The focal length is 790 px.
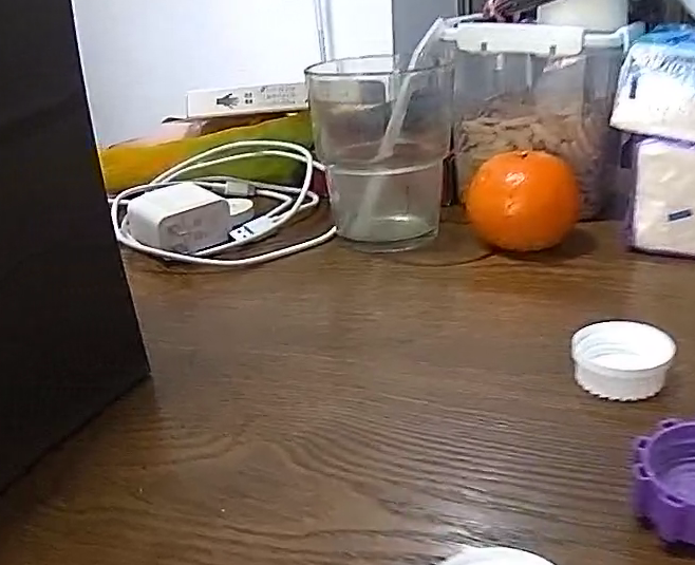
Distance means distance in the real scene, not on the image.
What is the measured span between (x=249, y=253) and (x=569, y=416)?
0.799ft

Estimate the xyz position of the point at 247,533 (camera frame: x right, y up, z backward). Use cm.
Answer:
(-3.3, -7.8, -24.3)

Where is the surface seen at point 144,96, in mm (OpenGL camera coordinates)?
(-834, 763, -3089)

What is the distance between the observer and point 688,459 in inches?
9.10

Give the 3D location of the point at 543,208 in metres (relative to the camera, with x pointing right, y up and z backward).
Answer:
(0.104, 0.041, -0.416)

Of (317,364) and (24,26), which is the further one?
(317,364)

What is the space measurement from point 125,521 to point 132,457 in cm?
3.8

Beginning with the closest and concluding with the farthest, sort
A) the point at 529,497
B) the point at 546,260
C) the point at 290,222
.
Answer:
1. the point at 529,497
2. the point at 546,260
3. the point at 290,222

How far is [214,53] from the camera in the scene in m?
2.886

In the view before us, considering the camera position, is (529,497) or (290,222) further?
(290,222)

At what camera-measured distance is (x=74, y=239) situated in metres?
0.302

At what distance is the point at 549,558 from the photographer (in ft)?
0.713

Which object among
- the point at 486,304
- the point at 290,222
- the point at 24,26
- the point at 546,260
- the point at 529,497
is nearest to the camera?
the point at 529,497

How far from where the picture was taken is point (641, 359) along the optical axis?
29.2 cm

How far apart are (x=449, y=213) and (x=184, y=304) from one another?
0.182 m

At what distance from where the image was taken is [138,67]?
304.6 cm

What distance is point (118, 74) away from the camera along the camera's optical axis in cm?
310.2

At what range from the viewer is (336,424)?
11.64 inches

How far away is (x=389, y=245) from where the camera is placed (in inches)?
17.82

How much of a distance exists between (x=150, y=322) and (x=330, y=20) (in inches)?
96.66

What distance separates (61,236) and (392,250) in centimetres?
20.7

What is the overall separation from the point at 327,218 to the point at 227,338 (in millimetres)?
163

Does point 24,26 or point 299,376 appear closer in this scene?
point 24,26
